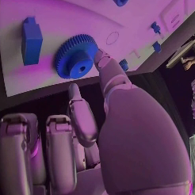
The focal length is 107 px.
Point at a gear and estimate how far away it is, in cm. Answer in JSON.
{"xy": [75, 58], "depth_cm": 12.1}
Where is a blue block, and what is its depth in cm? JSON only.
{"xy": [31, 41], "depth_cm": 6.1}
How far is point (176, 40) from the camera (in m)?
0.390
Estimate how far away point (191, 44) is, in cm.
112.5
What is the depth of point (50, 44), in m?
0.101
